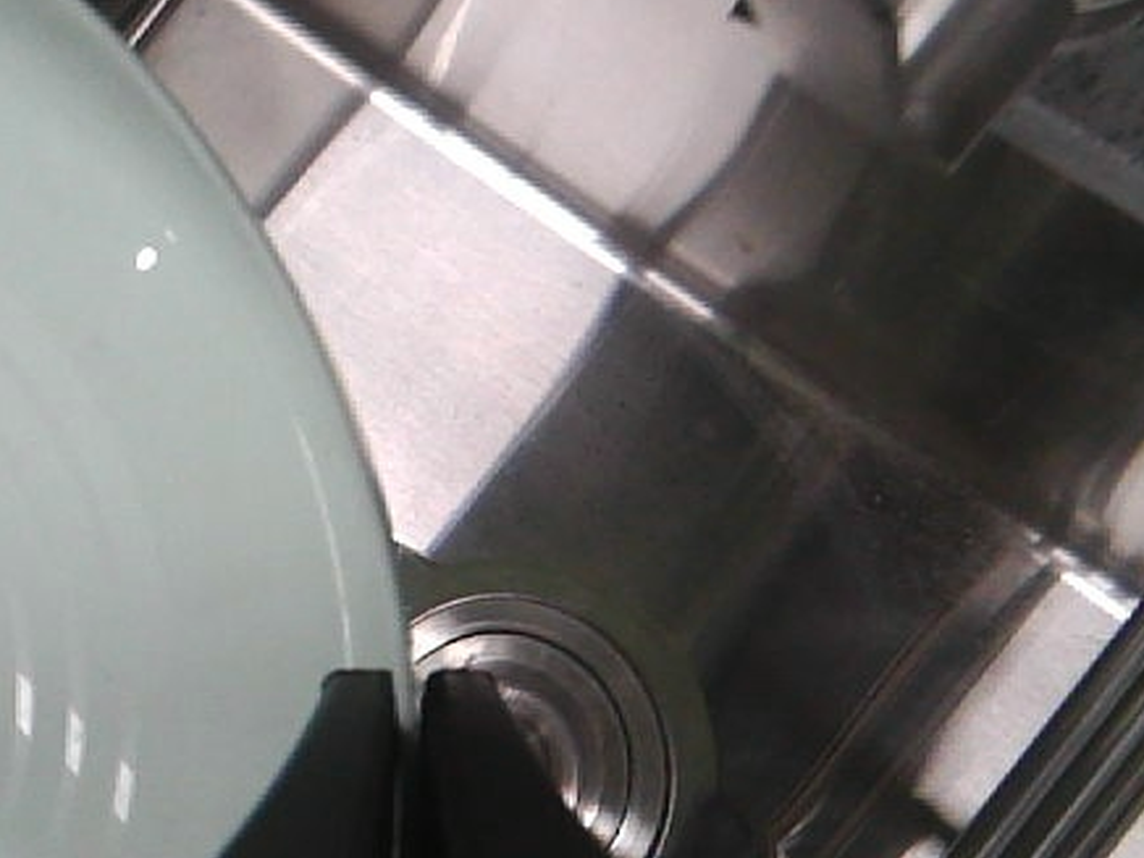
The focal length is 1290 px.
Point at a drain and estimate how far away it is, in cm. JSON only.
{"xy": [581, 704], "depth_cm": 42.3}
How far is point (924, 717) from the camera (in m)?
0.399
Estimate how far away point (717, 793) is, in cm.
40.9
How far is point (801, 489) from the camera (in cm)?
42.2
